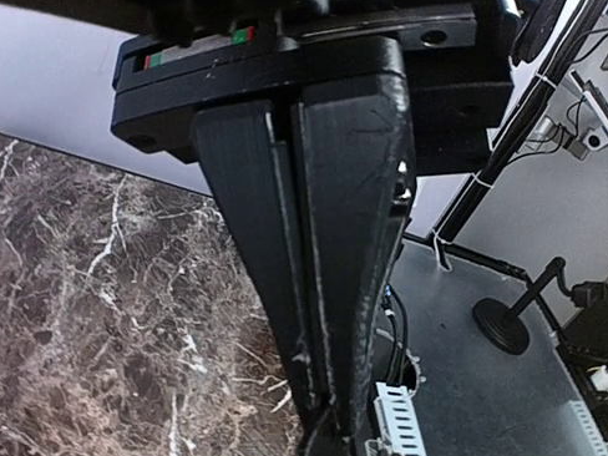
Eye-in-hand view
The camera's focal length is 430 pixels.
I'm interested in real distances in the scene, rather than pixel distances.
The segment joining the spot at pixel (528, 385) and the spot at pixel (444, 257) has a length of 11 in.
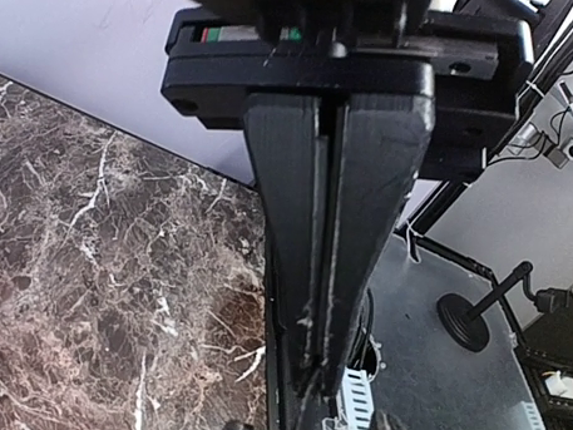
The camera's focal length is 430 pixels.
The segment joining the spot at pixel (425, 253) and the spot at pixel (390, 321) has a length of 10 in.
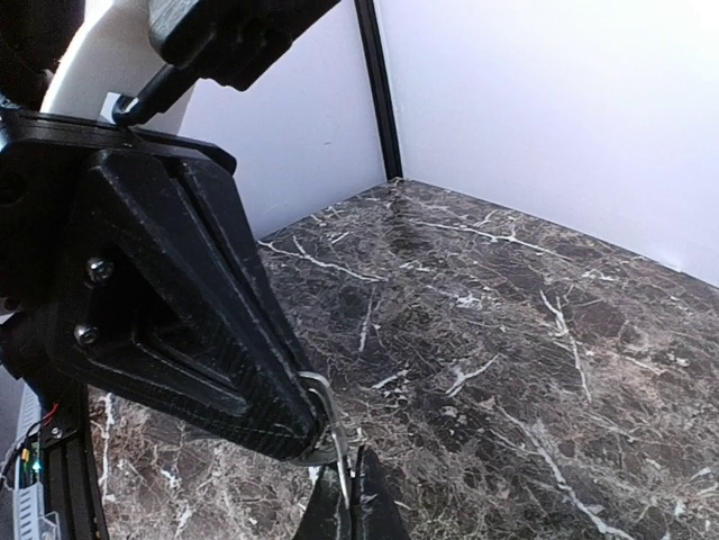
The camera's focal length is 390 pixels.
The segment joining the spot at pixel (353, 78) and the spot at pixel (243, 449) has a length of 29 in.
